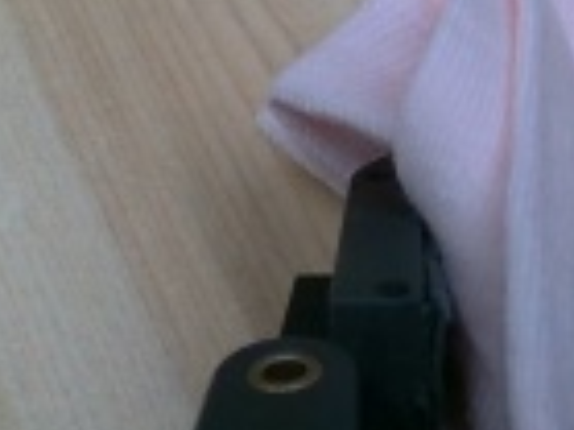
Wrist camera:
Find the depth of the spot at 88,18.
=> 0.128 metres
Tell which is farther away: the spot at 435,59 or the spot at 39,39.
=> The spot at 39,39
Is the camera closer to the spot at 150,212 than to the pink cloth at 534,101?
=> No
